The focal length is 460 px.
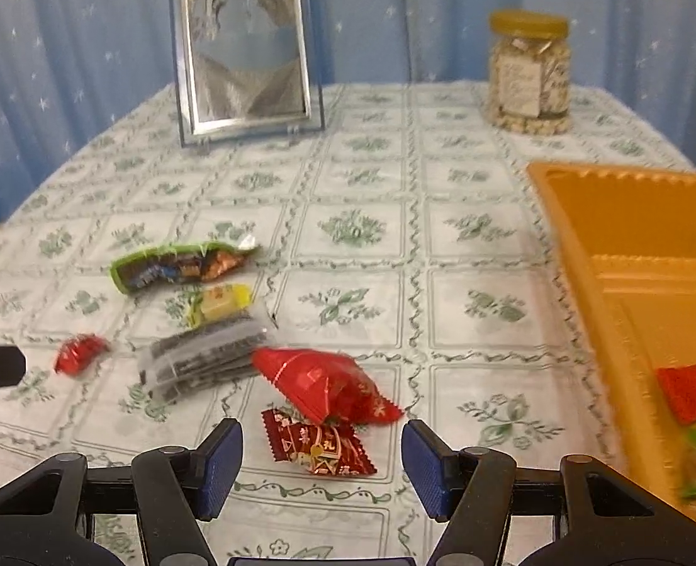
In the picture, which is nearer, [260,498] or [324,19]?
[260,498]

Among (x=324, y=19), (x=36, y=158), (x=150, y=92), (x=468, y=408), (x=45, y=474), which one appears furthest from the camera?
(x=36, y=158)

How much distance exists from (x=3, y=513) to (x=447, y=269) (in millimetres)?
300

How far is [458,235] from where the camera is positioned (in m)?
0.352

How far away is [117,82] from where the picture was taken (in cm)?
78.4

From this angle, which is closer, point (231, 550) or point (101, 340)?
point (231, 550)

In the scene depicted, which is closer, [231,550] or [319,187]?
[231,550]

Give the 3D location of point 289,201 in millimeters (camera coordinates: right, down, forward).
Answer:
(-51, -72, 410)

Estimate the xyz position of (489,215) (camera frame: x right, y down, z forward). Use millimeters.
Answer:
(115, -56, 369)

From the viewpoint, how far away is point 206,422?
0.240 m

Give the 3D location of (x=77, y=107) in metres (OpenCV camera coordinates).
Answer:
(-0.556, -0.379, 0.819)

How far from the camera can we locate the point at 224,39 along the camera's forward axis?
0.494m

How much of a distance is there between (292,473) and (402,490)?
0.054 meters

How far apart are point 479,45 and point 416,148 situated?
0.387 m

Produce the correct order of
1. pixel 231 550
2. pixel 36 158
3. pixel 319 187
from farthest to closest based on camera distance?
pixel 36 158 > pixel 319 187 > pixel 231 550

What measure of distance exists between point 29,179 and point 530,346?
3.883ft

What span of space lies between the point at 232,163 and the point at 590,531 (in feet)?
1.639

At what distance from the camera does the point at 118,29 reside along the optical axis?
712mm

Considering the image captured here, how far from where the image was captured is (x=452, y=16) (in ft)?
2.242

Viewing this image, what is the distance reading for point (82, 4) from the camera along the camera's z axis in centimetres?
67.2

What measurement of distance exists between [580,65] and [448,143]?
0.399 m

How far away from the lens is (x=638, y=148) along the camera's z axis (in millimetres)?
458

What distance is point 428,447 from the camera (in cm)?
10.5
